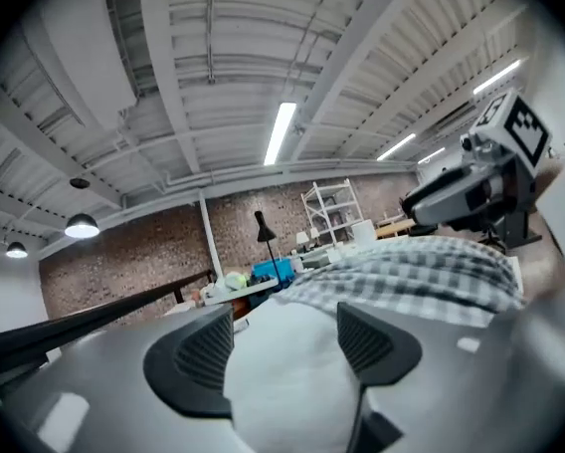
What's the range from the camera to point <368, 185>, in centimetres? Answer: 405.8 centimetres
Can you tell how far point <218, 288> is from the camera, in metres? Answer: 0.678 metres
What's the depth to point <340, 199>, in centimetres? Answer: 366.4 centimetres
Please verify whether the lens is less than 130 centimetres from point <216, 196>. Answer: no
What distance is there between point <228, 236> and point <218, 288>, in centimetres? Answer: 226.2 centimetres
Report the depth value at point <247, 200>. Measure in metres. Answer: 3.082 metres
